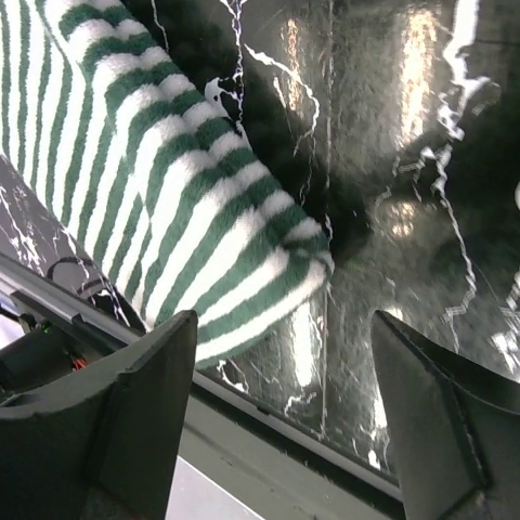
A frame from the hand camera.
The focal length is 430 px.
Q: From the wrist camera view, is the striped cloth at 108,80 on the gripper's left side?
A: Yes.
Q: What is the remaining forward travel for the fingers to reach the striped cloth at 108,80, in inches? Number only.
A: 2.9
